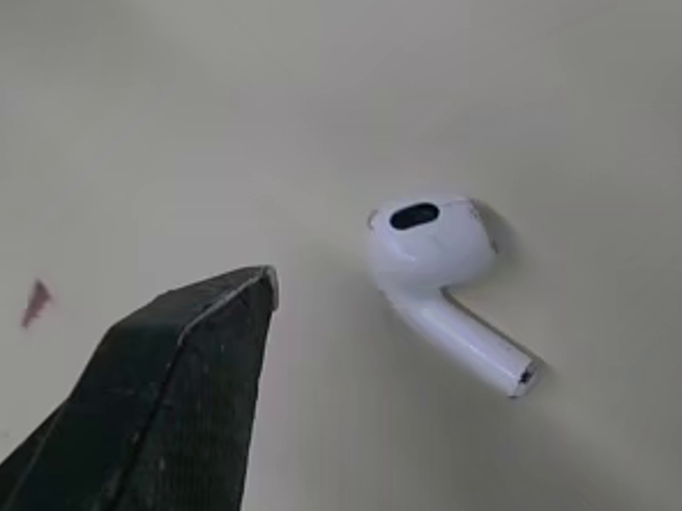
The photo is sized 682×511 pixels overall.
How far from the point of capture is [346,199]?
0.460 feet

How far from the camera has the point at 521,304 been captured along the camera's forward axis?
13.3cm

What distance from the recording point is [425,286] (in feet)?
0.431

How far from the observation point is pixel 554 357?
0.131 meters

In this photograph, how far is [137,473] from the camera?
0.067 m

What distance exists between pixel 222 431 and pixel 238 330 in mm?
11

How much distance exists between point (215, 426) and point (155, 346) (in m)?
0.011

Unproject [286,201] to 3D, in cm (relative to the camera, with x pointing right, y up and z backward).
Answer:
(-0.8, 0.8, -14.2)

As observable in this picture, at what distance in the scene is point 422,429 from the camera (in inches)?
5.25

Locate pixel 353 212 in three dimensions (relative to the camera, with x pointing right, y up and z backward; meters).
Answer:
(0.002, 0.007, -0.140)

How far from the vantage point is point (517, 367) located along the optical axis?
0.129 metres

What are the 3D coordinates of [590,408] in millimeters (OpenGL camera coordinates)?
(37, -23, -129)

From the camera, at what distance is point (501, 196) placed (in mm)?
135

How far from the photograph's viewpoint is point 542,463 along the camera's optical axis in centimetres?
13.0
